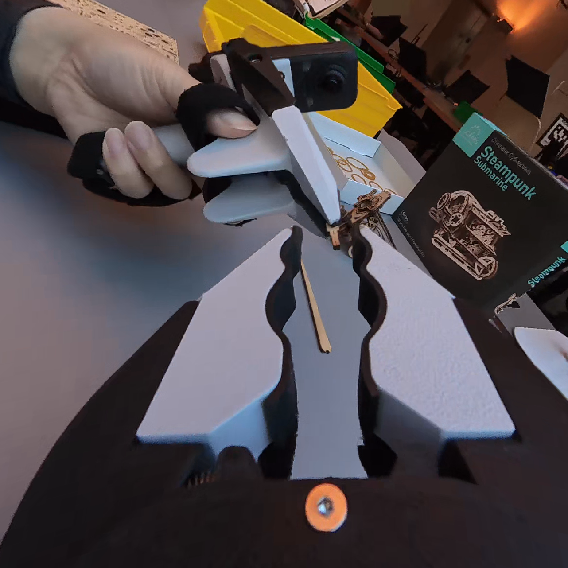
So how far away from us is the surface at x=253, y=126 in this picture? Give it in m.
~0.178 metres
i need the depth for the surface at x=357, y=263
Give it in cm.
~12.5 centimetres
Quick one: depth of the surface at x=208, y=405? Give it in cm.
~7.3 centimetres
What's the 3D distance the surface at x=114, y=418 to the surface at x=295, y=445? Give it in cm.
~16.1 centimetres
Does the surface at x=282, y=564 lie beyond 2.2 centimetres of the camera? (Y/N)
Y
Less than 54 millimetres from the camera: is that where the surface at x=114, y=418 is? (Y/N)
N
